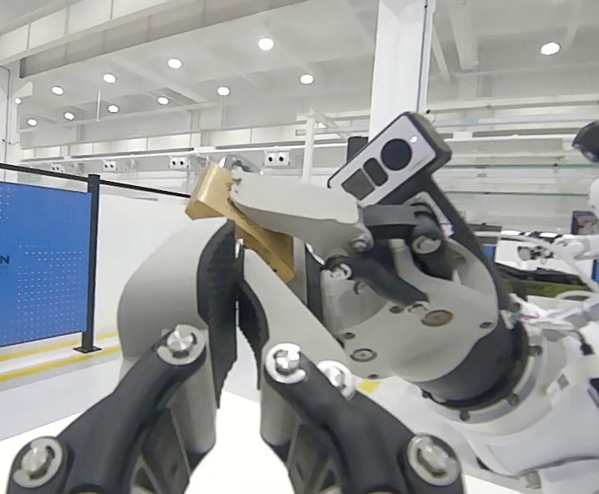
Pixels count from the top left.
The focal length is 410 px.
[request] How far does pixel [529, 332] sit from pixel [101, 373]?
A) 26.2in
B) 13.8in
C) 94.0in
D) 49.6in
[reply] C) 94.0in
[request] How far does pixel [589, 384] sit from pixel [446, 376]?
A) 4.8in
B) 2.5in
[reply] B) 2.5in
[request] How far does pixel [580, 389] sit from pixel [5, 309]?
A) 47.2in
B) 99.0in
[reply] B) 99.0in
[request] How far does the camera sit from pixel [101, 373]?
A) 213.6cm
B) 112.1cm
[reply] A) 213.6cm
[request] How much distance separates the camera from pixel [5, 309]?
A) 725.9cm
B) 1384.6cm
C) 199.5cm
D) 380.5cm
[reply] C) 199.5cm
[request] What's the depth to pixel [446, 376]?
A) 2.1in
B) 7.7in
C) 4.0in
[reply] B) 7.7in
